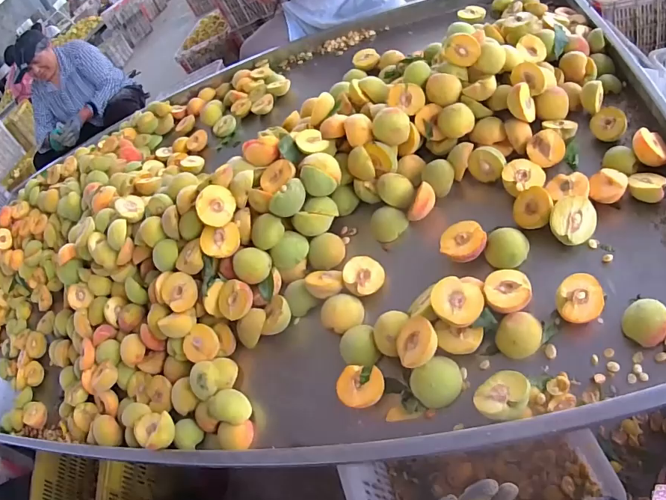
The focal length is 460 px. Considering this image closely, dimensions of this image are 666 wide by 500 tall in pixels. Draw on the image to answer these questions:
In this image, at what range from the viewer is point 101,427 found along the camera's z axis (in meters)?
0.686

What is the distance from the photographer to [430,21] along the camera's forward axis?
1.100 meters

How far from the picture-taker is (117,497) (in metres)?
0.854

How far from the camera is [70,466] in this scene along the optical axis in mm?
1034

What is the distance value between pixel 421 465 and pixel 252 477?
48.3cm

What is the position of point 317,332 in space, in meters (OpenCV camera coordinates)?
(-0.025, 0.120, 0.673)

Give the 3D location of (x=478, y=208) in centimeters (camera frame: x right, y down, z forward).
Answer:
(23.2, -6.7, 71.2)

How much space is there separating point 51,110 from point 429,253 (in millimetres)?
1749

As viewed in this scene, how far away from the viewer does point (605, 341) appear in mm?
478

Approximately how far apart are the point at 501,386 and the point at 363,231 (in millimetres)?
380

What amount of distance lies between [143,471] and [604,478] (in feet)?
3.264

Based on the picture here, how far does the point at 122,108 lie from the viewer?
5.523ft

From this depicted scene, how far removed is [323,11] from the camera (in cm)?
141.4

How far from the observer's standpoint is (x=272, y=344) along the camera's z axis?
0.703m

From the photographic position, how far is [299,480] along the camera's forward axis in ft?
3.263

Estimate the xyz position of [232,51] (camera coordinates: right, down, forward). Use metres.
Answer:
(-0.500, -0.906, 1.975)
